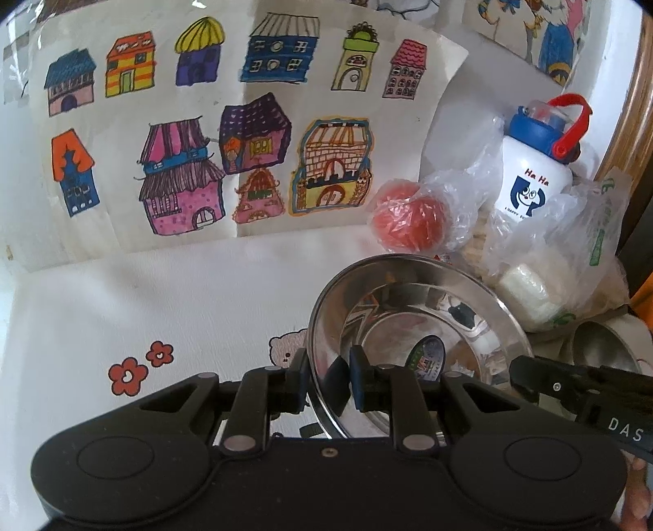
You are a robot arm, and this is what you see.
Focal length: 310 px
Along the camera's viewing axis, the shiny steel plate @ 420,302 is 213 mm out.
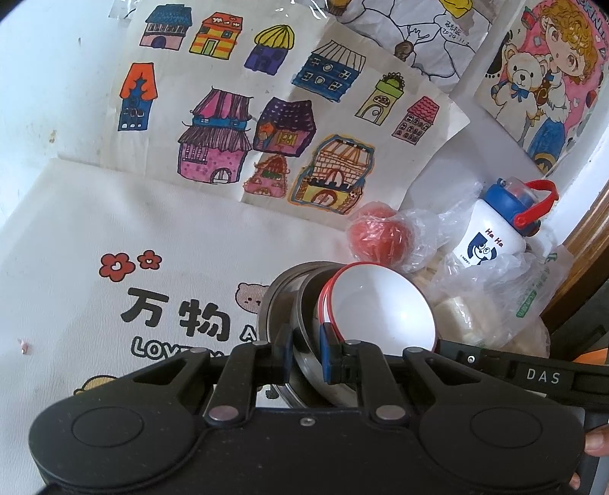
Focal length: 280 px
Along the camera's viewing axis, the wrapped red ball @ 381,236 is 309 mm out.
